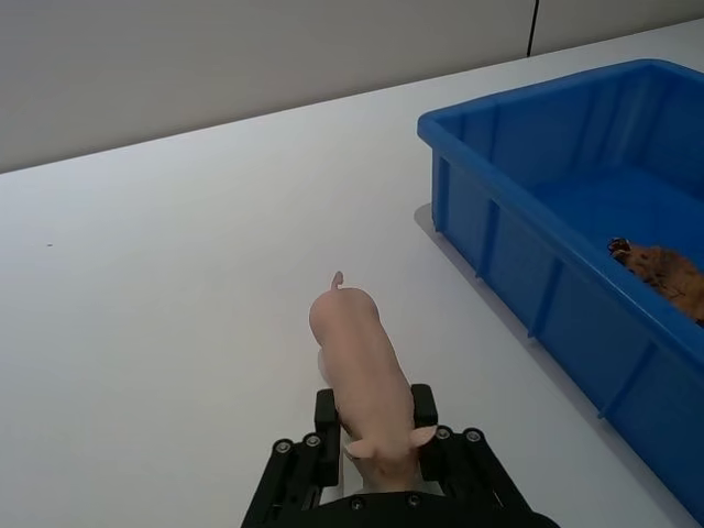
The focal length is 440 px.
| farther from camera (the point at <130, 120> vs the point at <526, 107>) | the point at <130, 120> |
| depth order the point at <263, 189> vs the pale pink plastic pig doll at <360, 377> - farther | the point at <263, 189> |
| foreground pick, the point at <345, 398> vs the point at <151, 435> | the point at <345, 398> |
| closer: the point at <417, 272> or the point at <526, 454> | the point at <526, 454> |
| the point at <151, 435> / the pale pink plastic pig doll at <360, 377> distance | 95 millimeters |
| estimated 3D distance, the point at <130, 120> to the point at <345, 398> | 356 millimeters |
